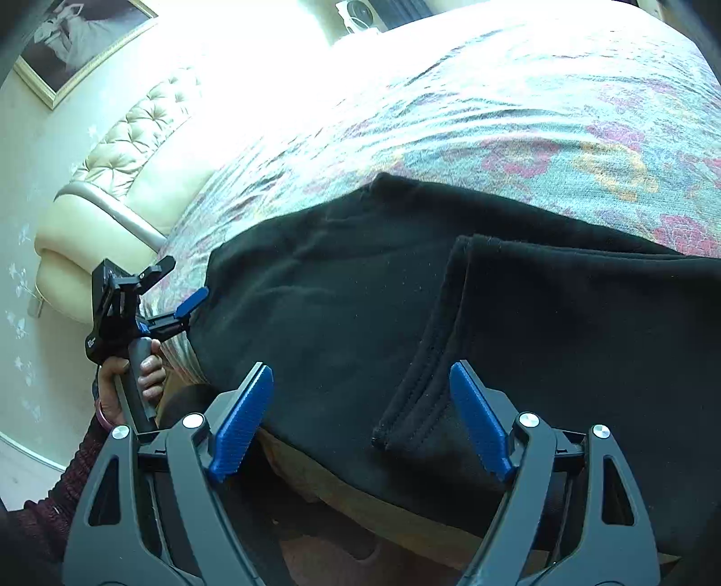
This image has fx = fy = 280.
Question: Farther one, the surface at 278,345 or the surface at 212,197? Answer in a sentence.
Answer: Checking the surface at 278,345 against the surface at 212,197, the farther from the camera turns out to be the surface at 212,197.

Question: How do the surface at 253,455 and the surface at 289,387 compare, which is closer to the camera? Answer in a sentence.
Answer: In the comparison between the surface at 253,455 and the surface at 289,387, the closer to the camera is the surface at 289,387.

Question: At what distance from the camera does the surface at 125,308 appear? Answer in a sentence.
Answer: The distance from the camera to the surface at 125,308 is 212 millimetres.

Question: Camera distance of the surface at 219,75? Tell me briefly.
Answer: The surface at 219,75 is at a depth of 946 millimetres.

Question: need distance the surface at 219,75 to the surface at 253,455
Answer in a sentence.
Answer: Going straight from the surface at 219,75 to the surface at 253,455 covers 1580 millimetres.

